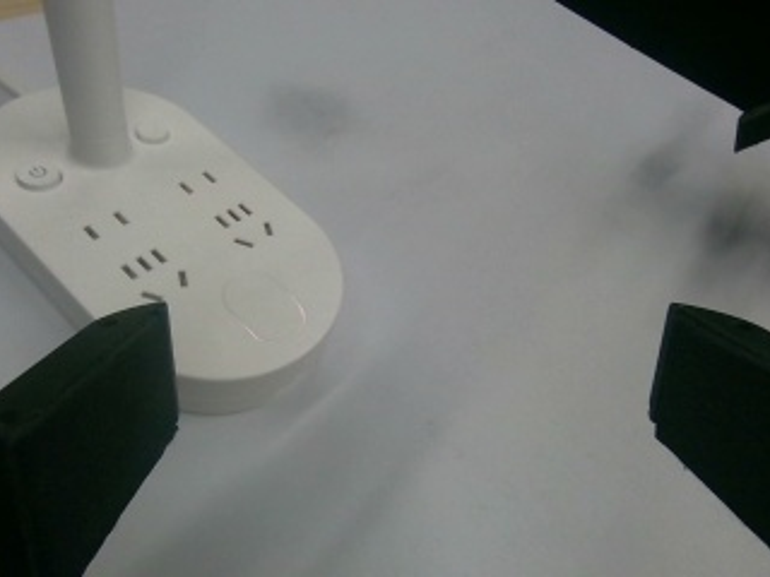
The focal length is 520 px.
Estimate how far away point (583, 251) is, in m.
0.323
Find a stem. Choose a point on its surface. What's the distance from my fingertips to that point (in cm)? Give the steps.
Where the fingertips would meet: pixel (410, 323), depth ≈ 11.4 cm
Stem: pixel (90, 73), depth ≈ 18.8 cm
Forward = object depth - fingertip depth = 18.8 - 11.4 = 7.4 cm
Right of the fingertips ≈ -11.0 cm
Down from the fingertips ≈ -8.6 cm
Distance = √(forward² + right² + down²) = √(7.4² + (-11.0)² + (-8.6)²) = 15.8 cm
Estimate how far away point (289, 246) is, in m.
0.225
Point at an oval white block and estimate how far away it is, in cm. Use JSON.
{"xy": [157, 241], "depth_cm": 20.6}
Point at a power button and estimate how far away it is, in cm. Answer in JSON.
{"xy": [37, 176], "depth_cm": 20.7}
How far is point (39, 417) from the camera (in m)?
0.060
